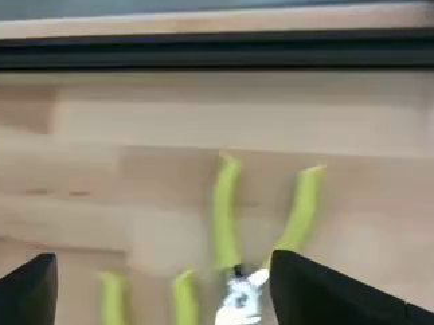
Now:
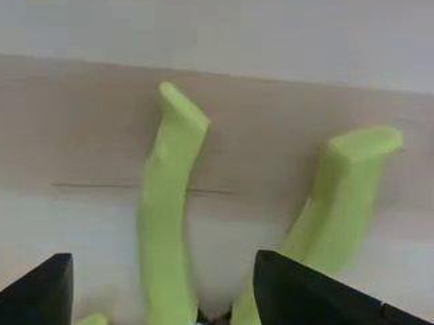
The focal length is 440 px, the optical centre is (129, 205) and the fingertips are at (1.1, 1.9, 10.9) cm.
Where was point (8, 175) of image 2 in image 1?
[147, 199]
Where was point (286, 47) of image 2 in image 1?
[274, 135]
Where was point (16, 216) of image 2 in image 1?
[148, 220]
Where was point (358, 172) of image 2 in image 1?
[308, 181]
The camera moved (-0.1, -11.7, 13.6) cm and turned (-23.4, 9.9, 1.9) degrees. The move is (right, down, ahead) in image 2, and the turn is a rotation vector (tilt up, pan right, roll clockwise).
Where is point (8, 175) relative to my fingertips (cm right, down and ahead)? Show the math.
Same point in image 1: (147, 199)
Lens distortion: small
Without the rotation = (147, 199) rotated by (23.4, -9.9, -1.9) degrees = (64, 7)
Disparity in y = 7 - 175 = -168 px
Pixels from centre = 7 - 205 = -198 px
Depth = (focal length * move down - pixels from centre * move ahead) / disparity = (440 * (-11.7) - (-198) * 13.6) / (-168) = (-5148 - (-2692.8)) / (-168) = -2455.2 / (-168) = 14.6 cm
Right of the camera = (x - centre x) * depth / focal length = (8 - 129) * 14.6 / 440 = -4.0 cm
Down from the camera = (y - centre y) * depth / focal length = (175 - 205) * 14.6 / 440 = -1.0 cm
Offset = (right, down, depth) - fingertips = (-4.0, -1.0, 14.6) - (1.1, 1.9, 10.9) = (-5.1, -2.9, 3.7) cm
Would closing now pinch that exact spot? no
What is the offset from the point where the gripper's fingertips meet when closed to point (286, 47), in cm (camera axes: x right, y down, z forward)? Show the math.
Same point in image 1: (274, 135)
Lens distortion: small
Without the rotation = (274, 135) rotated by (23.4, -9.9, -1.9) degrees = (203, -71)
Disparity in y = -71 - 47 = -118 px
Pixels from centre = -71 - 205 = -276 px
Depth = (focal length * move down - pixels from centre * move ahead) / disparity = (440 * (-11.7) - (-276) * 13.6) / (-118) = (-5148 - (-3753.6)) / (-118) = -1394.4 / (-118) = 11.8 cm
Right of the camera = (x - centre x) * depth / focal length = (286 - 129) * 11.8 / 440 = 4.2 cm
Down from the camera = (y - centre y) * depth / focal length = (47 - 205) * 11.8 / 440 = -4.2 cm
Offset = (right, down, depth) - fingertips = (4.2, -4.2, 11.8) - (1.1, 1.9, 10.9) = (3.1, -6.1, 0.9) cm
Would closing now pinch that exact spot? no
